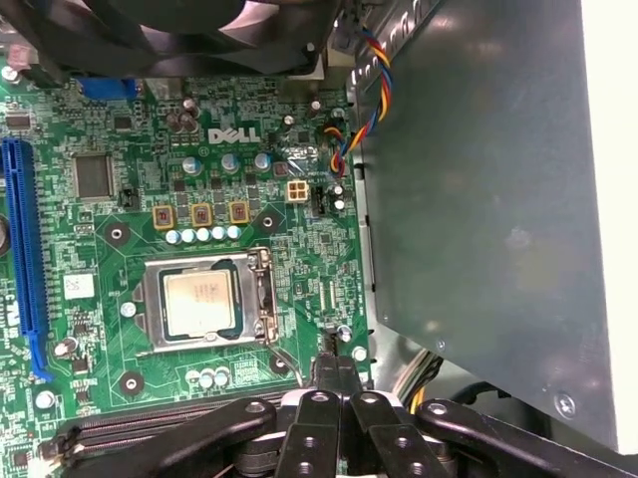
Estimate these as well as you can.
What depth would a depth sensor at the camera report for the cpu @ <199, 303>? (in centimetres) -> Around 19.8 cm.
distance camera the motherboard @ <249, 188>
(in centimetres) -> It's roughly 20.7 cm from the lens.
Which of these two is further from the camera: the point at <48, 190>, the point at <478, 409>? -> The point at <478, 409>, I'd say.
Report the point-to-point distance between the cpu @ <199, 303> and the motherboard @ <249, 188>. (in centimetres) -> I get 6.4 cm.
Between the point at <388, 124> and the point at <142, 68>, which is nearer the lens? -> That would be the point at <142, 68>.
